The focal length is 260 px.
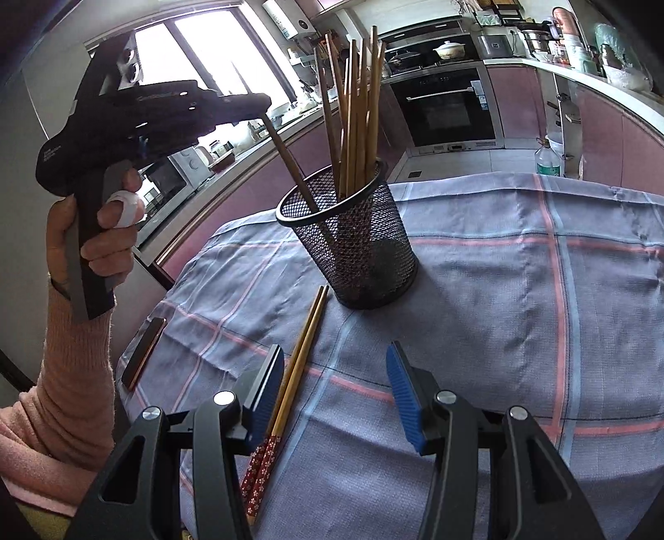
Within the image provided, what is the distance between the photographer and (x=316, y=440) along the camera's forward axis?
15.5cm

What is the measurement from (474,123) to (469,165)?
430 mm

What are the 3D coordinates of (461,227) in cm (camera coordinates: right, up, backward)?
(12.5, 5.9, -22.3)

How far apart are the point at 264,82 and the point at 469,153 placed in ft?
6.104

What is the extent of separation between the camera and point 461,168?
1627 mm

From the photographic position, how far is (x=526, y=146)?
1407 millimetres

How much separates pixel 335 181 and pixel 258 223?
0.288 metres

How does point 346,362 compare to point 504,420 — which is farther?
point 346,362

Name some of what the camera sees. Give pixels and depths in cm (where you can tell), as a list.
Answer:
- black mesh cup (357,244)
- checked cloth (519,299): 14.9 cm
- dark phone (143,353): 35.2 cm

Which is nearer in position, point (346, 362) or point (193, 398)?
point (346, 362)

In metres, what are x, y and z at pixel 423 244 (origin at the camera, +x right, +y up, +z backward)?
(0.086, 0.042, -0.234)

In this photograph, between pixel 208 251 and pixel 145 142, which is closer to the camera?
pixel 145 142

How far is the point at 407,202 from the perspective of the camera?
0.286 metres

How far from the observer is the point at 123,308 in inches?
19.25

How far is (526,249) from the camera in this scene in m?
0.167

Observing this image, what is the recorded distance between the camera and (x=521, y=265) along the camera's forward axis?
6.42 inches

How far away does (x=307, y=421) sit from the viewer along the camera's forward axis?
0.550 feet

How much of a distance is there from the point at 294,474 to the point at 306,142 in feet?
4.136
